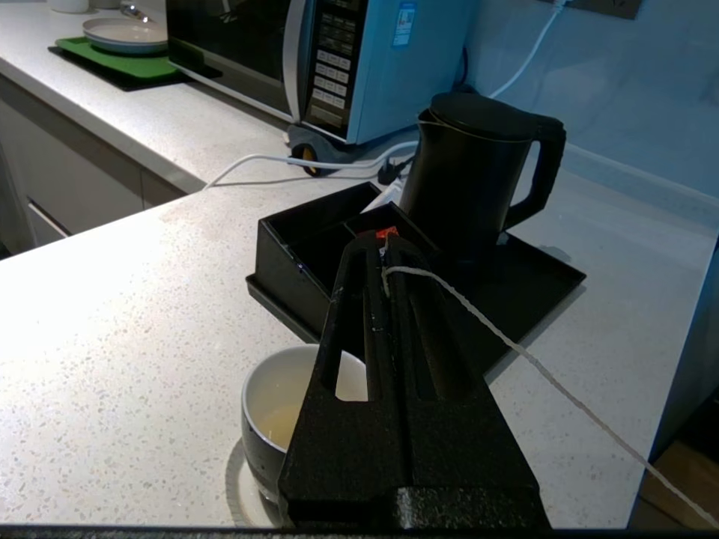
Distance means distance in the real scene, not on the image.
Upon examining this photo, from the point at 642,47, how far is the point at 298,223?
0.71 m

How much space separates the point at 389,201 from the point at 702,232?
59.2cm

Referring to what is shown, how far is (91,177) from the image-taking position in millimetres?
944

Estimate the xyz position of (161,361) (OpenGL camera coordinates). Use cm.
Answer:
(-18.0, -8.3, -42.9)

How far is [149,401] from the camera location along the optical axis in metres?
0.39

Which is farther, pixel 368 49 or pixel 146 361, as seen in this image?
pixel 368 49

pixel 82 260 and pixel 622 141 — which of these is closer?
pixel 82 260

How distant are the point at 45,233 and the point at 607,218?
1.29 metres

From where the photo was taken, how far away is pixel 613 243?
733 mm

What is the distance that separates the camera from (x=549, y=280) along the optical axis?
615 mm

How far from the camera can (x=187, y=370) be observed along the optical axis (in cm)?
42.7

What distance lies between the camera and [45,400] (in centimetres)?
37.5

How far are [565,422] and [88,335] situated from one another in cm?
44.9

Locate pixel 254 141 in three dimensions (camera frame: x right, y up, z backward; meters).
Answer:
(-0.179, 0.215, -0.812)

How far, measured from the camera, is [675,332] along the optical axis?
1.919ft

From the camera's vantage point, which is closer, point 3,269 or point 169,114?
point 3,269

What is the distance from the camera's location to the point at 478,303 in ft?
1.83

